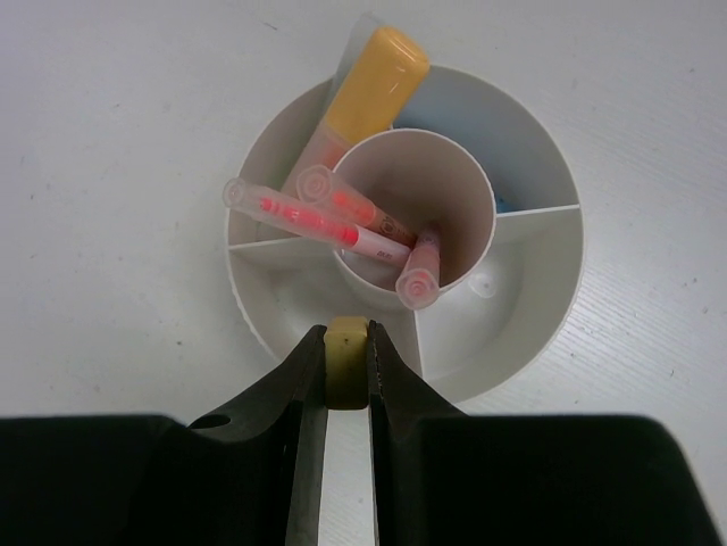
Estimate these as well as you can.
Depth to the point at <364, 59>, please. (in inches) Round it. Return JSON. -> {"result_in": 6}
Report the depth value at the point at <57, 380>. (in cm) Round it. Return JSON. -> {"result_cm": 26}
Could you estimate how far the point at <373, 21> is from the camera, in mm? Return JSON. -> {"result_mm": 294}
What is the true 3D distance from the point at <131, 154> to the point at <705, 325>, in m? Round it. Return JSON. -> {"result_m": 0.37}
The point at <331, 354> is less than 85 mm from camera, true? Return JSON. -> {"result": false}
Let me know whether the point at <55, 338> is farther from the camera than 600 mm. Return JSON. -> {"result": false}
